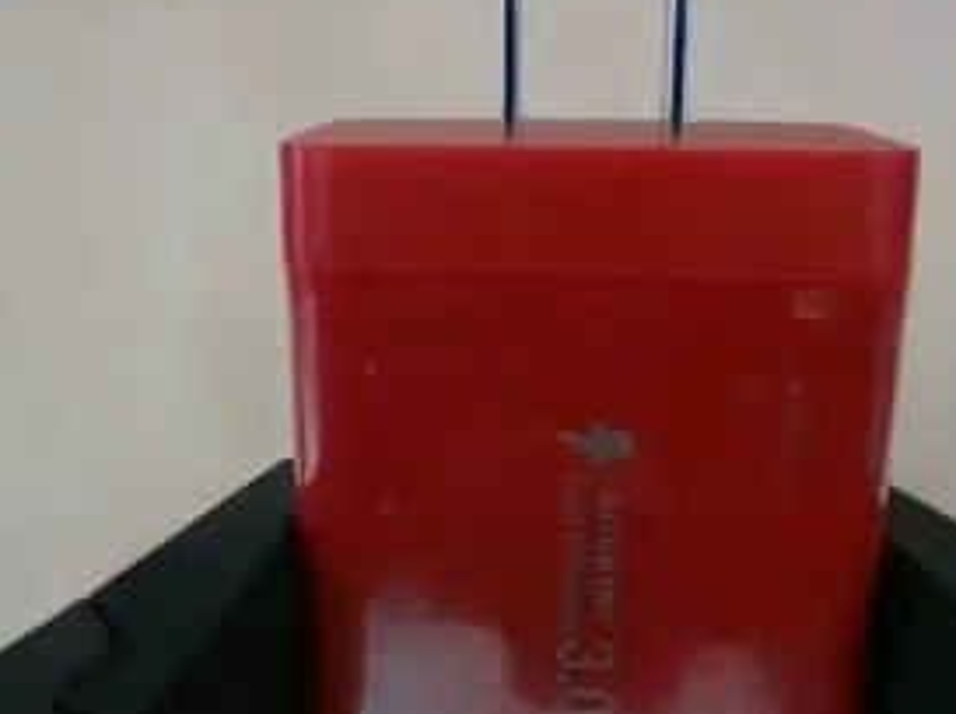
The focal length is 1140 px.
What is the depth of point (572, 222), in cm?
7.8
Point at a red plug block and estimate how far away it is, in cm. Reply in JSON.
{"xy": [590, 481], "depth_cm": 8.2}
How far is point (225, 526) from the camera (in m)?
0.089
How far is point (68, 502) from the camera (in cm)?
20.6
